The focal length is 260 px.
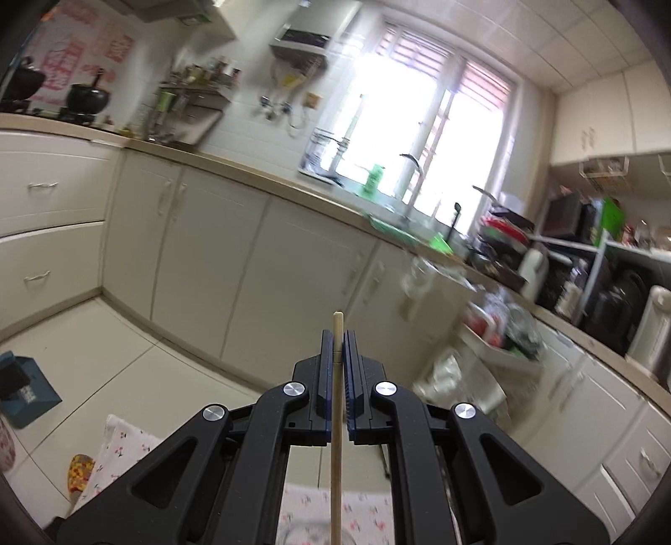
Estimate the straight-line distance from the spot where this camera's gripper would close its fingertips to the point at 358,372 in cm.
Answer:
4.0

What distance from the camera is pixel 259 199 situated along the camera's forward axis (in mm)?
797

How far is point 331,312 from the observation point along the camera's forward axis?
0.872 metres

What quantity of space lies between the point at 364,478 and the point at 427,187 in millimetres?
1517

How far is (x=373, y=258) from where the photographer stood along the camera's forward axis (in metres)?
0.826

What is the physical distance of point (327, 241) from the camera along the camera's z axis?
0.821m

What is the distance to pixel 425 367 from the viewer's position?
0.865 m

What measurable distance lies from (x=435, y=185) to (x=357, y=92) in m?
0.759

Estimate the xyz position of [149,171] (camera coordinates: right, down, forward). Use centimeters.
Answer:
(-73.1, -40.2, 77.3)

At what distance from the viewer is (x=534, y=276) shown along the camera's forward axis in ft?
3.057

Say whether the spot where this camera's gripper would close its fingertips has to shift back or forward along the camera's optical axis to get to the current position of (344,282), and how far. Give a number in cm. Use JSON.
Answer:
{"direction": "forward", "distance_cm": 71.8}

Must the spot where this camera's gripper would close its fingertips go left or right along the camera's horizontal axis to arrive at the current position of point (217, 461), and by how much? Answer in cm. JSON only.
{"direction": "left", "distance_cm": 3.1}

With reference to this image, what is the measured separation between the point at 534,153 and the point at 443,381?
5.256 ft

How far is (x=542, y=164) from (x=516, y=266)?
2.772 feet

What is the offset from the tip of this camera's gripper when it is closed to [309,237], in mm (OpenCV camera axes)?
(-77, -147, 689)

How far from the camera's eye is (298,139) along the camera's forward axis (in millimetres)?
1267

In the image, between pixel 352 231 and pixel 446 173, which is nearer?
pixel 352 231

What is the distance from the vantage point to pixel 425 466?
0.148 feet

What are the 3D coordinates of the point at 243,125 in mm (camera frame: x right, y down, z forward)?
(-516, -841, 1236)

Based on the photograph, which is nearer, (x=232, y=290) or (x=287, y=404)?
(x=287, y=404)

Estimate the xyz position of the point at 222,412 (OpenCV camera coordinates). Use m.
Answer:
(-0.033, 0.042, 0.064)

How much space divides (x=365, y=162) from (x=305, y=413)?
4.950 ft

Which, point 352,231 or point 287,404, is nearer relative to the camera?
point 287,404

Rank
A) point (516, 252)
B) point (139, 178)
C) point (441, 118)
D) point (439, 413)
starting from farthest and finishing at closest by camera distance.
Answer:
point (441, 118)
point (516, 252)
point (139, 178)
point (439, 413)

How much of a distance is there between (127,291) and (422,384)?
127.2 cm

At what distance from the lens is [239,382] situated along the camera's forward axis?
0.966 metres

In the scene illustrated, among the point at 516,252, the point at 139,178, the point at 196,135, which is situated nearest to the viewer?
the point at 139,178
